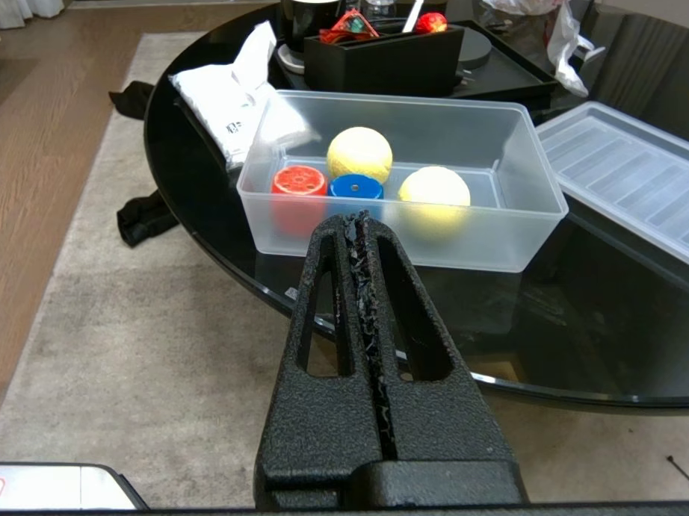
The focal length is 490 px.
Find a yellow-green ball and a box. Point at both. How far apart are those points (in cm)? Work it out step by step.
Yellow-green ball: at (359, 151), depth ≈ 45.8 cm
Box: at (465, 136), depth ≈ 49.7 cm
Offset across the image ≈ 11.4 cm
Depth offset = 49.7 − 45.8 = 3.9 cm
Total distance = √(offset across the image² + depth offset²) = √(11.4² + 3.9²) = 12.0 cm
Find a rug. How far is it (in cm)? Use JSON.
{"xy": [143, 384], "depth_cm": 79.7}
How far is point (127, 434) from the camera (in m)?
0.736
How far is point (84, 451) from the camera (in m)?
0.718
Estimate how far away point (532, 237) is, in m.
0.376
